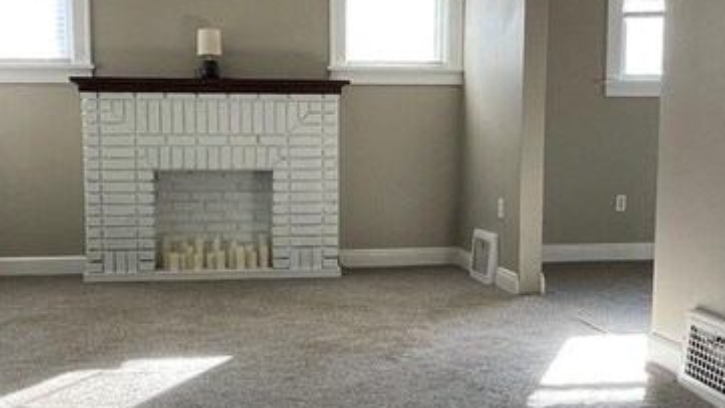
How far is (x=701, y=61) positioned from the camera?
315cm

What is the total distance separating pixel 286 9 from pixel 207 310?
2.32m

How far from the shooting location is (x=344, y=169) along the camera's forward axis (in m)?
5.77

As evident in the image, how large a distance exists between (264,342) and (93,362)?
784mm

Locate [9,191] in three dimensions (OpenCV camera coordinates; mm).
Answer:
(-2443, -84, 5319)

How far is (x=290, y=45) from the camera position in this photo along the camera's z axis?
18.4 ft

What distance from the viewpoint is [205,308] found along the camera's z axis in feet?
14.4

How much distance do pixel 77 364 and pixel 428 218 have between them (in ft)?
10.5

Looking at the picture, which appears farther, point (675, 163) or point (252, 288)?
point (252, 288)

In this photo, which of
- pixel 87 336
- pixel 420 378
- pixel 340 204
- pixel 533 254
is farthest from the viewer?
pixel 340 204

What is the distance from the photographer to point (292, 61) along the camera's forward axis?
561 cm

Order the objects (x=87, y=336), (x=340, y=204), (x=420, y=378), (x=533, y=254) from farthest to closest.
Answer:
(x=340, y=204) → (x=533, y=254) → (x=87, y=336) → (x=420, y=378)

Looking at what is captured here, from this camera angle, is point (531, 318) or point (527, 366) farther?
point (531, 318)

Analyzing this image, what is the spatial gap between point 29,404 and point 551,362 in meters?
2.12

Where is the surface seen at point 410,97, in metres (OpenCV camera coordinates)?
(0.34, -0.77, 5.80)

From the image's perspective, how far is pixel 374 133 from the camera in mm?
5782

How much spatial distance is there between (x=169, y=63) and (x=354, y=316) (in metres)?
2.36

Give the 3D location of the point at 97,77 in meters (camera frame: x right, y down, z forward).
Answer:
(-1.75, -0.84, 5.14)

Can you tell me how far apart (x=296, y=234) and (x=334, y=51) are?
1334 mm

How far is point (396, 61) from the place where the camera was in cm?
580

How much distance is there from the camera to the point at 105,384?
303 centimetres

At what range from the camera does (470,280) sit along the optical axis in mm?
5323

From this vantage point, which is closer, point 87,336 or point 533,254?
point 87,336
